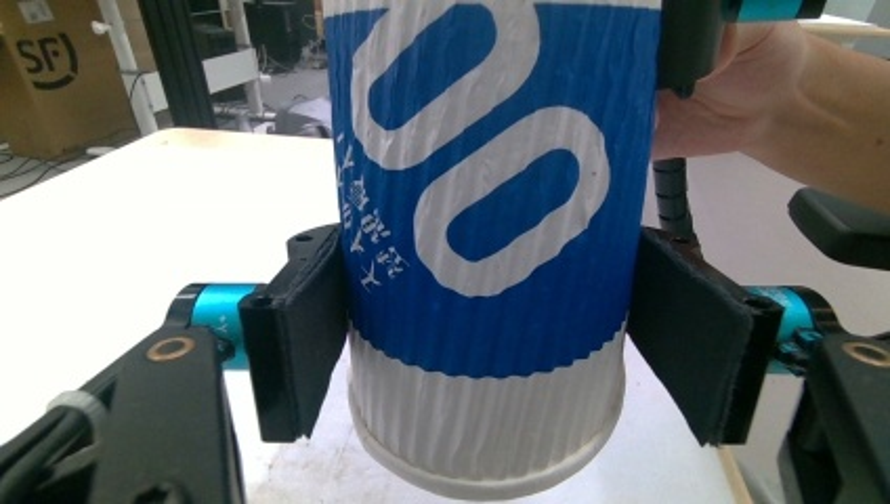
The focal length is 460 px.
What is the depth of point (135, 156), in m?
0.49
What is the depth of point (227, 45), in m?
2.32
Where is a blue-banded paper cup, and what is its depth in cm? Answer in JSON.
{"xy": [492, 91], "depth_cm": 6.5}
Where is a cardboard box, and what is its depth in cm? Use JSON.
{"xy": [66, 112], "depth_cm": 193.2}
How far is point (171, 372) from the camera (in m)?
0.06
